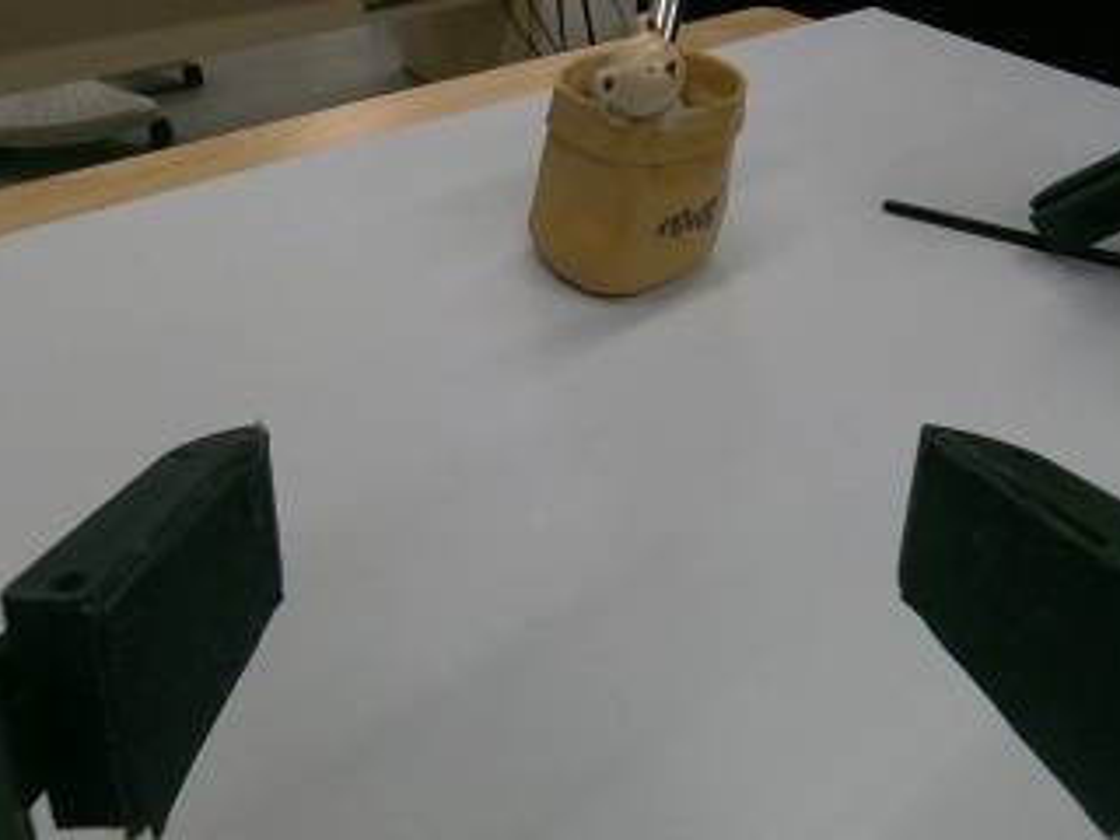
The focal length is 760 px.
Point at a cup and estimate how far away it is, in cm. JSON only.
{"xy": [635, 194], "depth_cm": 28.9}
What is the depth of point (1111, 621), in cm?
6.5
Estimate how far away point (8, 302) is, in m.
0.316
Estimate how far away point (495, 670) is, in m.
0.202
